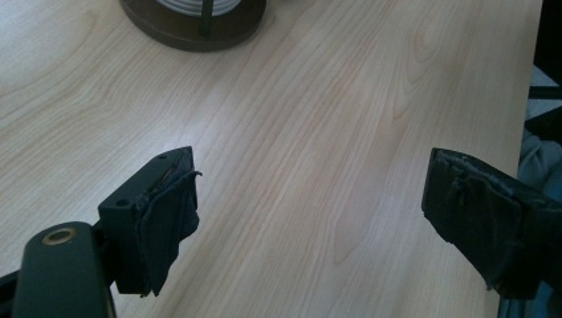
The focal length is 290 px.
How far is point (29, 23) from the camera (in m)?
0.177
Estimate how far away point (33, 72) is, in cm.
16.8
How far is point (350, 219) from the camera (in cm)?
19.6
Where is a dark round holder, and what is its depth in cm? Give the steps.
Pixel: (206, 33)
Endpoints: (137, 25), (257, 25)
Span in pixels = 257 − 137 = 120 px
Actual span ≈ 8.3 cm
Depth = focal length × actual span / span in pixels = 290 × 8.3 / 120 = 20.1 cm
